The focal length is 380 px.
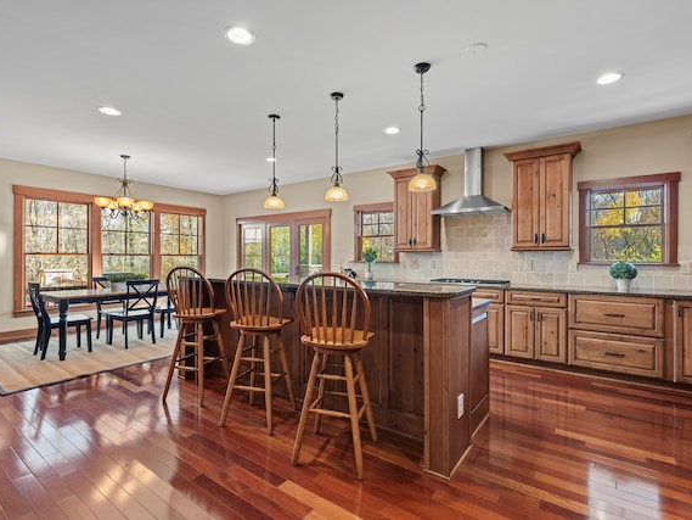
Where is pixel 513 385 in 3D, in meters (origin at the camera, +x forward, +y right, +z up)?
(3.58, 1.58, -1.18)

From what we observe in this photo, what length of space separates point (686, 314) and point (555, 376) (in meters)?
1.23

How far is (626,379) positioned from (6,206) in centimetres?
804

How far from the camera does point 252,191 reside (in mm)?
7940

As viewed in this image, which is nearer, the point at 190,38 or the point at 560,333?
the point at 190,38

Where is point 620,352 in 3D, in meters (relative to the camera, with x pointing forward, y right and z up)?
(3.67, 2.65, -0.89)

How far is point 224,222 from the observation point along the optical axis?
27.7 ft

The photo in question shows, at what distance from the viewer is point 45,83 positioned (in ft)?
10.2

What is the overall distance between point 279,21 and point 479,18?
1230 mm

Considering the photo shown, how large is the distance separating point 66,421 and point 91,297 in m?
2.28

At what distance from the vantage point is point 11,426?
104 inches

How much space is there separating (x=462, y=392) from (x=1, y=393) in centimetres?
384

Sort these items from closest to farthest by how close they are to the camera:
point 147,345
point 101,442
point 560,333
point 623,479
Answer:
point 623,479 → point 101,442 → point 560,333 → point 147,345

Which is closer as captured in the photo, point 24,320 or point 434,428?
point 434,428

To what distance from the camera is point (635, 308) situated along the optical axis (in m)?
3.60

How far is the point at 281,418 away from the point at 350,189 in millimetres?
4314

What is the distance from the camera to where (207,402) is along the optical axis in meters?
3.12

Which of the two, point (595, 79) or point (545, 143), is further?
point (545, 143)

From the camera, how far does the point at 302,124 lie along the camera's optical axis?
4172 millimetres

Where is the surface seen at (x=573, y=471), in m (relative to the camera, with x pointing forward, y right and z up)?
(2.14, 1.28, -1.19)

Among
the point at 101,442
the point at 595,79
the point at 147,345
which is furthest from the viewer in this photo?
the point at 147,345

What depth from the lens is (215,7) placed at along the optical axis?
220 cm

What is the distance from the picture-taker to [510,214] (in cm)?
483
